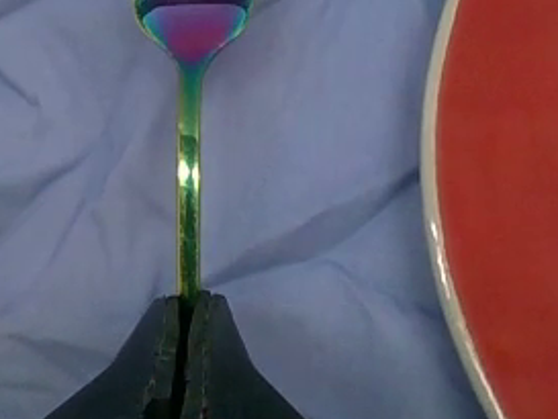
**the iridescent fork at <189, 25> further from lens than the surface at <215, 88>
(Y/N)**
N.

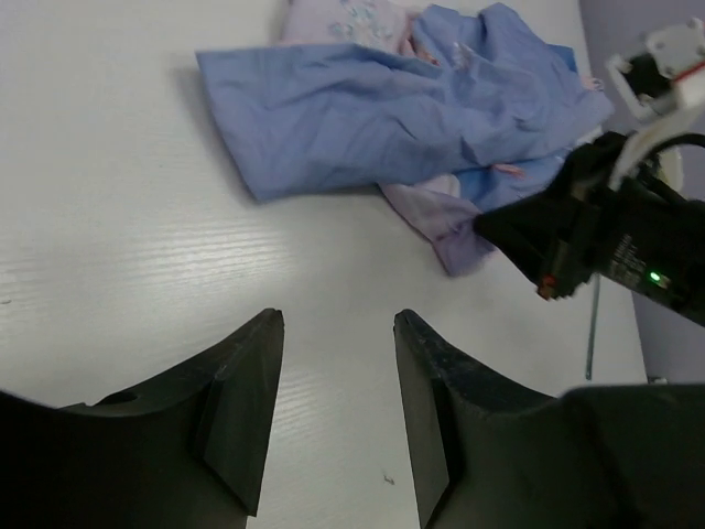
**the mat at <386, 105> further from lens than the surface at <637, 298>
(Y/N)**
N.

